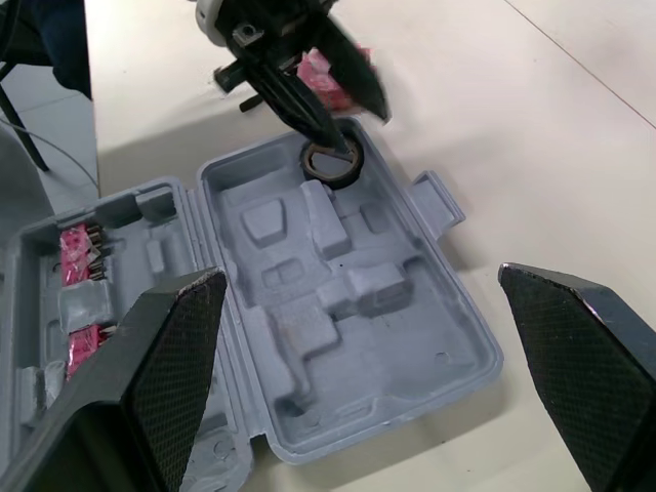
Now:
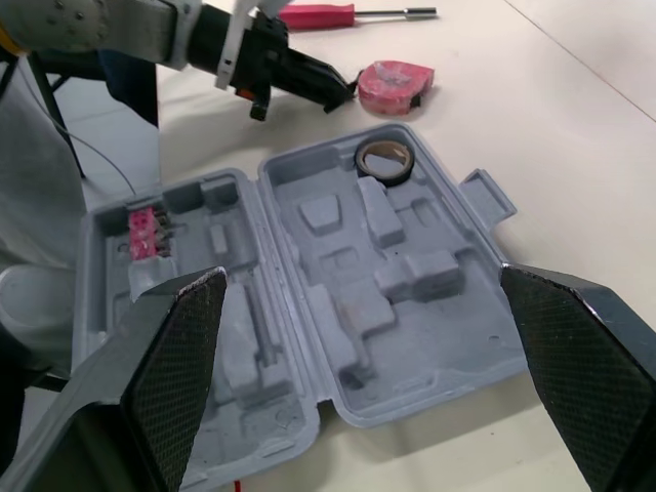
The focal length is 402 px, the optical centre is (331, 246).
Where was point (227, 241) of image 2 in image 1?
[164, 258]
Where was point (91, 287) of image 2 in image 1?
[20, 316]
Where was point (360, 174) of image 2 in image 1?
[306, 176]
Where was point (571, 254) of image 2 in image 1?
[526, 257]
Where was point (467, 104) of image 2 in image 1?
[425, 89]
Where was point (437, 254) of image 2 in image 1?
[380, 267]
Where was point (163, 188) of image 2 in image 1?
[96, 202]
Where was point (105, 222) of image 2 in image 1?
[37, 241]
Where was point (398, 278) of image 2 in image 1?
[340, 294]
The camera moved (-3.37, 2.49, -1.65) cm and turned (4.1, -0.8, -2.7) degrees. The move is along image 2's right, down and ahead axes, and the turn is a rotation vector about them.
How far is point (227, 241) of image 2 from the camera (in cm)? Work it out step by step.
In image 1: (164, 258)
Lens distortion: small
With the camera's turn undone = (164, 258) rotated by (-4.1, 0.8, 2.7) degrees = (169, 279)
Disparity in x = 169 − 227 = -58 px
Pixels from centre = 169 − 331 = -162 px
Depth = (focal length × move right − pixels from centre × move ahead) ÷ disparity = (402 × (-3.37) − (-162) × (-1.65)) ÷ (-58) = (-1354.74 − 267.3) ÷ (-58) = -1622.04 ÷ (-58) = 28.0 cm
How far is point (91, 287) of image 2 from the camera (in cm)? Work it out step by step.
In image 1: (20, 316)
Lens distortion: too large to triangulate
Depth ≈ 25.7 cm
